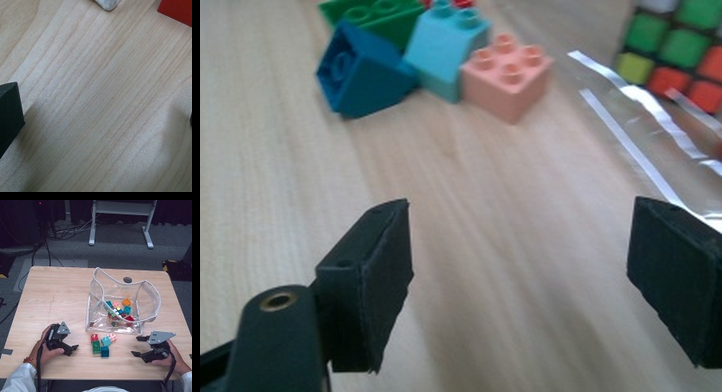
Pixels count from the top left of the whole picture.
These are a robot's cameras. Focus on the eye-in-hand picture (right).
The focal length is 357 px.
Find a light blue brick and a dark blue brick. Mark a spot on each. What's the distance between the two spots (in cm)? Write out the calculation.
Light blue brick: pixel (447, 45), depth ~ 16.6 cm
Dark blue brick: pixel (360, 74), depth ~ 15.5 cm
Difference across the image ~ 4.1 cm
Depth difference = 16.6 - 15.5 = 1.1 cm
Straight-line distance = sqrt(difference across the image**2 + depth difference**2) = sqrt(4.1**2 + 1.1**2) = 4.2 cm
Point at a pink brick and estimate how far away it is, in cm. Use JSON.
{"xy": [509, 74], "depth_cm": 15.5}
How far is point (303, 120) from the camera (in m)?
0.172
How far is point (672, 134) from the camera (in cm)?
16.7
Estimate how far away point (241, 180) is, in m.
0.152
